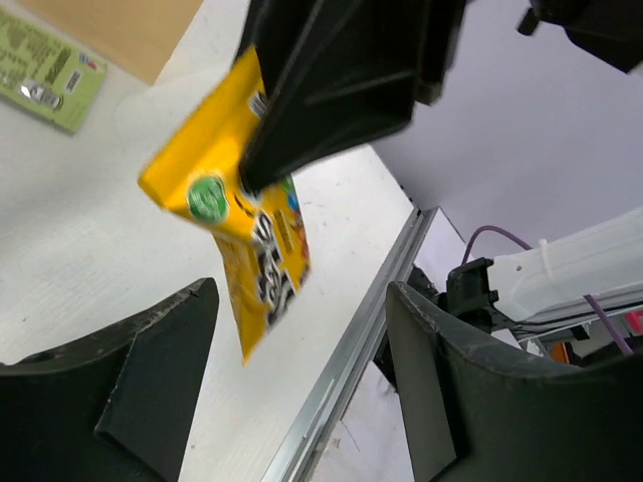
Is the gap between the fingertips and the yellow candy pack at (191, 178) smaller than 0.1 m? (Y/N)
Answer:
Y
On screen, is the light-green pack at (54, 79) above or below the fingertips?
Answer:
Above
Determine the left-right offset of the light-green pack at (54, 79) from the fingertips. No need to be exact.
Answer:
0.22 m to the left
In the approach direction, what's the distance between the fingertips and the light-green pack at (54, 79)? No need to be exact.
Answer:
About 0.24 m
